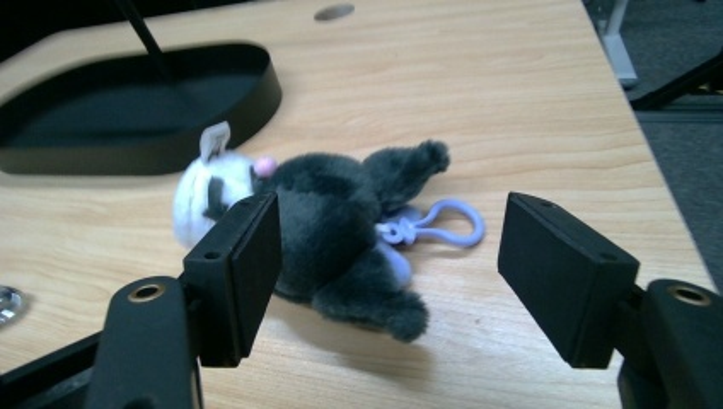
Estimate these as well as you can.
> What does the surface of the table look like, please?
It has a light tan wood-grain pattern.
> Camera-to-plush keychain at pixel [329, 225] range, in cm? Roughly is fine. Number only.
14
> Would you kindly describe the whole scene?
A dark, fuzzy plush toy with a white head and a lavender plastic clip lies on a light wooden table between two black gripper fingers. A black tray-like item with a thin upright rod sits behind it to the left, and a shiny metallic object is partly visible at the left edge. Dark carpet can be seen beyond the table at the upper right.
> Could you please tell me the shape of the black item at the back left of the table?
An elongated oval with rounded ends
